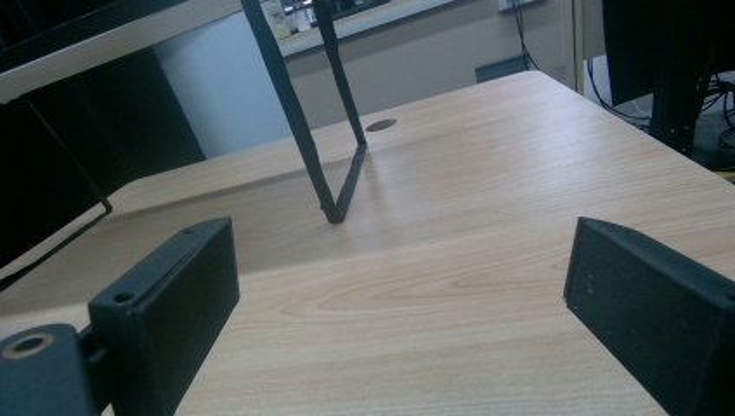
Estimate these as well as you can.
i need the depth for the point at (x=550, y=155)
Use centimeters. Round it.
29 cm

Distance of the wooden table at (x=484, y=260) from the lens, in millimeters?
203 mm

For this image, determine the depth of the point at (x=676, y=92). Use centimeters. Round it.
113 cm

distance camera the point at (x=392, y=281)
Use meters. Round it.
0.21 m

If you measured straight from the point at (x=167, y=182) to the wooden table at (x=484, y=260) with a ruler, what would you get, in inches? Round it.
22 in

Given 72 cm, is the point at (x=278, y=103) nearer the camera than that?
no

